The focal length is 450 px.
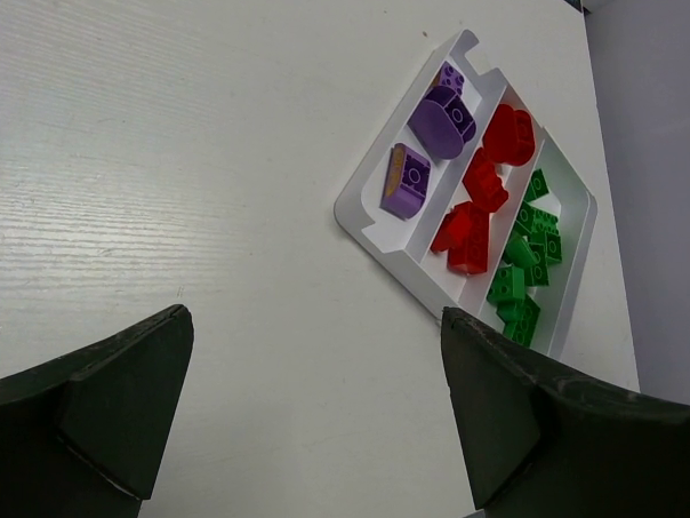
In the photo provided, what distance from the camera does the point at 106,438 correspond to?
9.2 centimetres

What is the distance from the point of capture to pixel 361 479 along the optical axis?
34.4 centimetres

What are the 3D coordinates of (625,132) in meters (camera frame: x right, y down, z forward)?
(0.454, -0.205, 0.737)

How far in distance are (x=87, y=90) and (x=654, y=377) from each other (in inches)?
31.50

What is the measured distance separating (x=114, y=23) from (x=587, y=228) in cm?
51.7

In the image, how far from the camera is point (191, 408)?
0.911 feet

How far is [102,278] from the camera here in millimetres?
259

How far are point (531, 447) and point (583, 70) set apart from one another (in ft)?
2.541

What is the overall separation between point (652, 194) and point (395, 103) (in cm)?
50.4

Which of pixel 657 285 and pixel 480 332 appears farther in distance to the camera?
pixel 657 285

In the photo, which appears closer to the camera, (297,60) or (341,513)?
(341,513)

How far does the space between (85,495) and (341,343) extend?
27.4 centimetres

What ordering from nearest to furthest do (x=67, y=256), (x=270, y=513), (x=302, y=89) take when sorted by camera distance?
(x=67, y=256), (x=270, y=513), (x=302, y=89)

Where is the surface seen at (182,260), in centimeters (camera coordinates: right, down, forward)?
(-10.6, 0.1, 28.9)

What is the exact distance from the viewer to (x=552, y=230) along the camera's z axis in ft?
1.745

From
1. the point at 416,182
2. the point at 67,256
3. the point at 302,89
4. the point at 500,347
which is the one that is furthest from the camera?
the point at 416,182

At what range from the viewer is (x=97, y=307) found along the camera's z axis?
256 mm

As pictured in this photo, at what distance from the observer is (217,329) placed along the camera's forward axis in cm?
29.6

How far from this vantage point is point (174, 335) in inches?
5.15

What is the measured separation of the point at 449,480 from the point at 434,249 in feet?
0.683

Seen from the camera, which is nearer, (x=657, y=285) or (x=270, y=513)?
(x=270, y=513)

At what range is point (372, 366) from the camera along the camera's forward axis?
36.8 cm

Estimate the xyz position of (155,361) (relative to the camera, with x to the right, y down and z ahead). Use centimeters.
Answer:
(-5.1, 2.8, 11.8)
